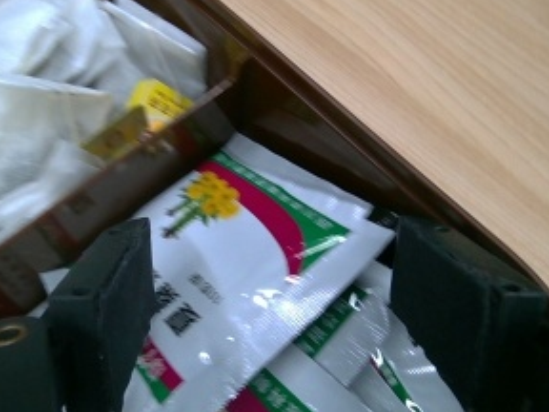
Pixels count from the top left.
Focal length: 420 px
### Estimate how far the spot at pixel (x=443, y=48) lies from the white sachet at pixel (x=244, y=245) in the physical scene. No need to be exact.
160 mm

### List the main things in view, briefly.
Gripper fingers, white packets, brown box, yellow item, wooden surface

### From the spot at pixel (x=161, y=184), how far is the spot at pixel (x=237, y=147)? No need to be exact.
30 mm

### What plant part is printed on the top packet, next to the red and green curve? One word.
Flowers

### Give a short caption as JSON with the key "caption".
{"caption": "A gripper over white packets in a dark brown box beside a wooden surface"}

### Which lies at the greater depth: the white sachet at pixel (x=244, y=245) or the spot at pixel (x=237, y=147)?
the spot at pixel (x=237, y=147)

